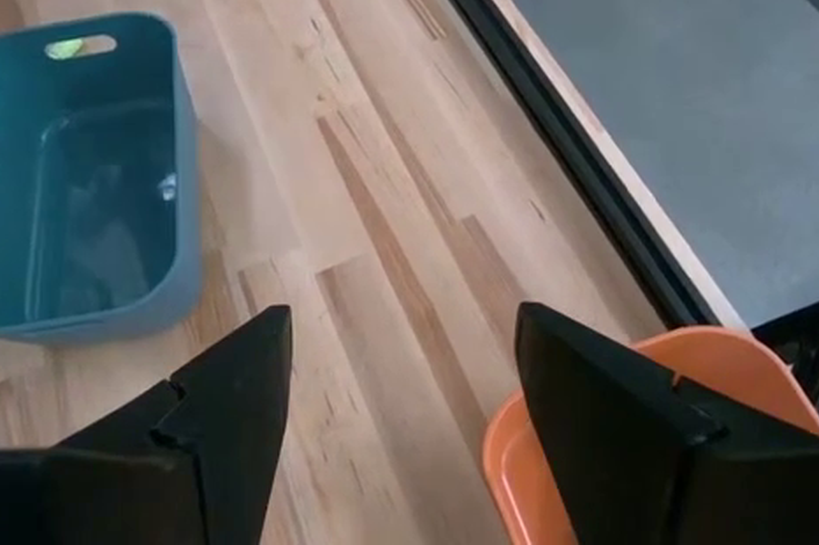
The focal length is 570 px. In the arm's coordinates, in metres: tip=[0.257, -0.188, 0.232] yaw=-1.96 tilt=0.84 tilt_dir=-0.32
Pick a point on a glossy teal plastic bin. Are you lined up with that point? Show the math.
Glossy teal plastic bin: pixel (83, 255)
Where the gripper would land if it went straight down: (411, 455)
Error right in the picture ~ -0.219 m
Error up in the picture ~ 0.128 m
Picture right, in the arm's axes = (cos(yaw), sin(yaw)) = (cos(-1.96), sin(-1.96)) = (-0.379, -0.925)
Picture up, in the arm's axes = (-sin(yaw), cos(yaw)) = (0.925, -0.379)
Move = error right * picture right + error up * picture up = -0.219 * (-0.379, -0.925) + 0.128 * (0.925, -0.379) = (0.201, 0.154) m
Target = tip + move = (0.257, -0.188) + (0.201, 0.154) = (0.458, -0.034) m
Distance to move = sqrt(0.201**2 + 0.154**2) = 0.253 m
Lined up (within 0.02 m)? 0.253 >= 0.02, so no
